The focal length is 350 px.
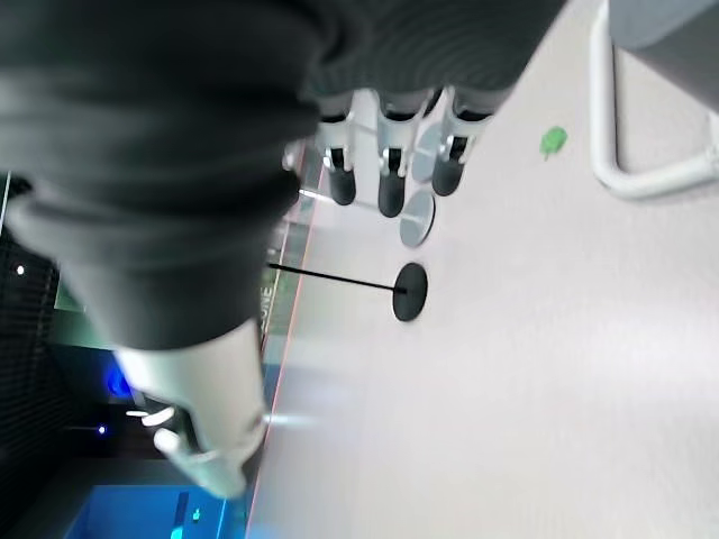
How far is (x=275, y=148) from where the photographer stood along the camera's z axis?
0.07 metres

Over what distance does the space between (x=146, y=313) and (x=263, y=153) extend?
3.9 centimetres

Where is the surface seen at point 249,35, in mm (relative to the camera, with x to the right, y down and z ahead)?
(-15, -40, 56)

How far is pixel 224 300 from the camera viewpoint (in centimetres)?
9.3

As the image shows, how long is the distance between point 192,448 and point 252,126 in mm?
150

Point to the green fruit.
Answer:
(553, 139)

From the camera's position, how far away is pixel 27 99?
0.06 m

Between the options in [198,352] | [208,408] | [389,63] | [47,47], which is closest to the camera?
[47,47]

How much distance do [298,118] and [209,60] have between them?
0.056ft

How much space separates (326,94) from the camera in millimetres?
88

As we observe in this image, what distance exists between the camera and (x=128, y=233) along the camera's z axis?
64 mm

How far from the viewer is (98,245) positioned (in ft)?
0.22

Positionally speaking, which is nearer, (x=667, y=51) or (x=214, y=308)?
(x=214, y=308)

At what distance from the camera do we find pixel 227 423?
160mm

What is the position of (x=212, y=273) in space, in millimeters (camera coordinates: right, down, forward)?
(-25, -3, 68)

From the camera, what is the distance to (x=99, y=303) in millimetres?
93

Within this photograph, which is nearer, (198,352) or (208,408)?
(198,352)

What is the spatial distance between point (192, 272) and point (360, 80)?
6.0 cm
